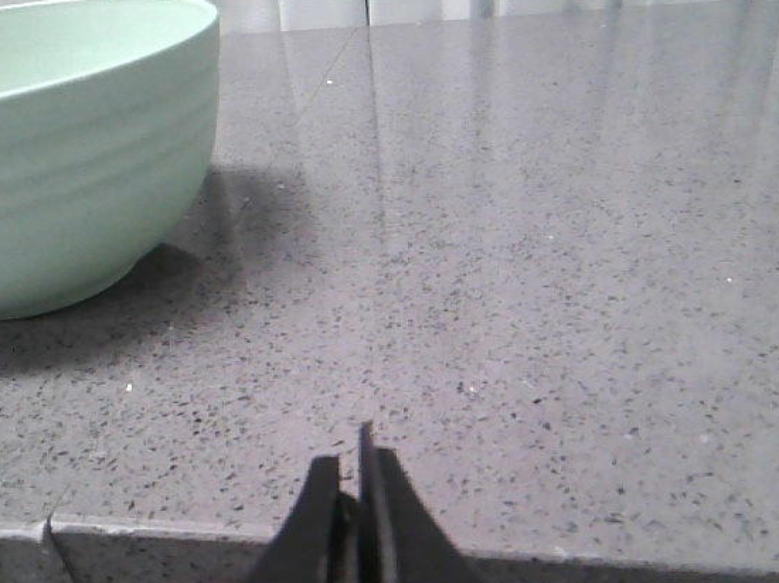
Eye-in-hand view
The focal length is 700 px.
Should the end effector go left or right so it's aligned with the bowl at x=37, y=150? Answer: Left
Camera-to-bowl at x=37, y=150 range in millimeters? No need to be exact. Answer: Approx. 206 mm
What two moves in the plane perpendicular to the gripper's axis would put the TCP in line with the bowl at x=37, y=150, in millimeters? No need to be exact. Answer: 93 mm to the left, 44 mm up
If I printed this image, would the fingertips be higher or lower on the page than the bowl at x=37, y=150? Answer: Lower
